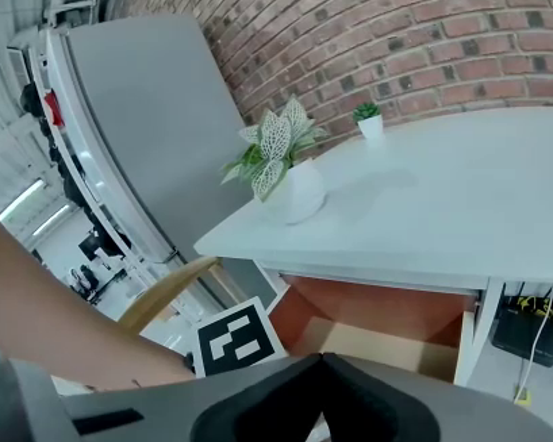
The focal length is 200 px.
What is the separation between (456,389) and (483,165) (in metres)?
0.172

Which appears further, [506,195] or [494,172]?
[494,172]

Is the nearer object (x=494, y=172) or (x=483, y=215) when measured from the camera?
(x=483, y=215)

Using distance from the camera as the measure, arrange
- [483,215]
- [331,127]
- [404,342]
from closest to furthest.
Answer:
1. [483,215]
2. [404,342]
3. [331,127]

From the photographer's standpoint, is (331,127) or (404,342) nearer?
(404,342)

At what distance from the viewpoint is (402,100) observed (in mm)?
494

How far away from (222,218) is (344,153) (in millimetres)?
498

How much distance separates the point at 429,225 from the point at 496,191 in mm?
59

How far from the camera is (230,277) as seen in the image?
1.510 feet

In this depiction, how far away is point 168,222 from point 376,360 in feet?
2.149

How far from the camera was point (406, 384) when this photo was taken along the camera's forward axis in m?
0.052

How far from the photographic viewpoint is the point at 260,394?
59 millimetres

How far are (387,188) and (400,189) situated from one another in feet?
0.045

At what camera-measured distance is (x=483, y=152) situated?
138 mm

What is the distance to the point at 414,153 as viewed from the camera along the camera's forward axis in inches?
8.49

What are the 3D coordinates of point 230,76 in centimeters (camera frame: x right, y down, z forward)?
(-22.1, -63.6, 84.5)

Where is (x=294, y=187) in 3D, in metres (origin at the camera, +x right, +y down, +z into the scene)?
(0.013, -0.026, 0.155)

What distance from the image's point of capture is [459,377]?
0.331ft

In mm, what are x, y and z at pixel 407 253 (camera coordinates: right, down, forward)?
(62, 14, 83)

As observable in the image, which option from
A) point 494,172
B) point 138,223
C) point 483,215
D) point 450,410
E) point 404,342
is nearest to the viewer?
point 450,410

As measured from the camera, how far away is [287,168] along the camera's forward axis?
13.6cm

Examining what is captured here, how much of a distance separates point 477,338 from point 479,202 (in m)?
0.166

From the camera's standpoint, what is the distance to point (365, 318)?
0.900 feet
